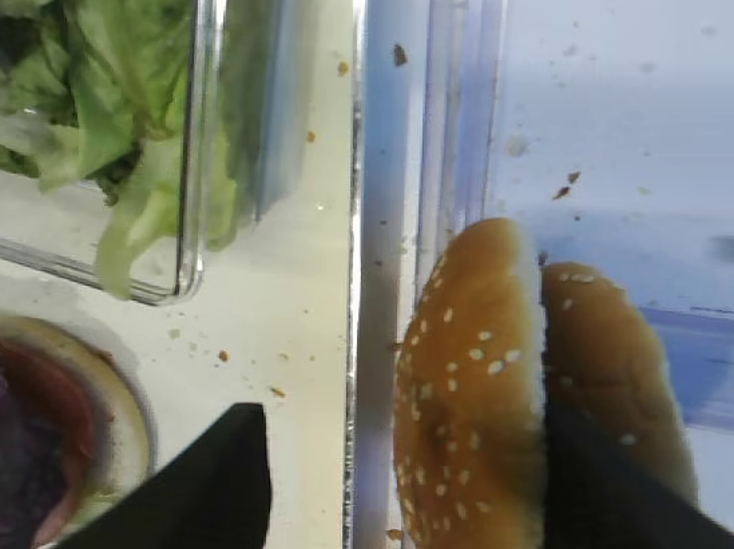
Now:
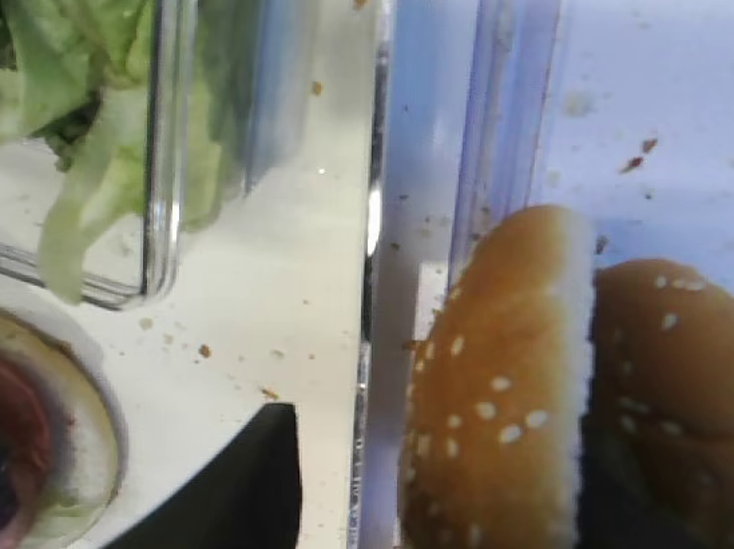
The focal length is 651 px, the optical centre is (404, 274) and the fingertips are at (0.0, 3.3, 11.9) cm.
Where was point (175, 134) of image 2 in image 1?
[201, 172]
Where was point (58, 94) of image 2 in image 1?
[109, 144]
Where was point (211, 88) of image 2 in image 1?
[229, 138]
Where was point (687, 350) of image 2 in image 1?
[577, 320]
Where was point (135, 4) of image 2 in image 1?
[171, 76]
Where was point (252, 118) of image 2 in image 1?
[260, 160]
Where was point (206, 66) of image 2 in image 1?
[225, 121]
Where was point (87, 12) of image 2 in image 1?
[134, 82]
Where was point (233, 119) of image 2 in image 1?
[246, 162]
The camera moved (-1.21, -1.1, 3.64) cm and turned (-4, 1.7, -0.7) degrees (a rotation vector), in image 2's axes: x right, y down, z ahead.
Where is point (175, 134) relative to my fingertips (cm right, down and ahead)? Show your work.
Same point in image 1: (201, 172)
Lens distortion: small
With the camera's turn undone = (201, 172) rotated by (4, -1.7, 0.7) degrees = (178, 121)
Parallax in y = 121 - 134 = -13 px
Pixels from centre = 121 - 274 = -153 px
Depth = (focal length * move down - pixels from centre * move ahead) / parallax = (651 * (-1.1) - (-153) * 3.64) / (-13) = (-716.1 - (-556.92)) / (-13) = -159.18 / (-13) = 12.2 cm
Right of the camera = (x - centre x) * depth / focal length = (175 - 404) * 12.2 / 651 = -4.3 cm
Down from the camera = (y - centre y) * depth / focal length = (134 - 274) * 12.2 / 651 = -2.6 cm
Offset = (right, down, depth) - fingertips = (-4.3, -2.6, 12.2) - (0.0, 3.3, 11.9) = (-4.3, -5.9, 0.3) cm
Is that point where the fingertips would close? no
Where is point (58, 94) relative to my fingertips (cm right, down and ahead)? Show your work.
Same point in image 1: (109, 144)
Lens distortion: small
With the camera's turn undone = (109, 144) rotated by (4, -1.7, 0.7) degrees = (82, 90)
Parallax in x = 82 - 58 = 24 px
Pixels from centre = 82 - 404 = -322 px
Depth = (focal length * move right - pixels from centre * move ahead) / parallax = (651 * (-1.21) - (-322) * 3.64) / 24 = (-787.71 - (-1172.08)) / 24 = 384.37 / 24 = 16.0 cm
Right of the camera = (x - centre x) * depth / focal length = (58 - 404) * 16.0 / 651 = -8.5 cm
Down from the camera = (y - centre y) * depth / focal length = (94 - 274) * 16.0 / 651 = -4.4 cm
Offset = (right, down, depth) - fingertips = (-8.5, -4.4, 16.0) - (0.0, 3.3, 11.9) = (-8.5, -7.7, 4.1) cm
Is that point where the fingertips would close? no
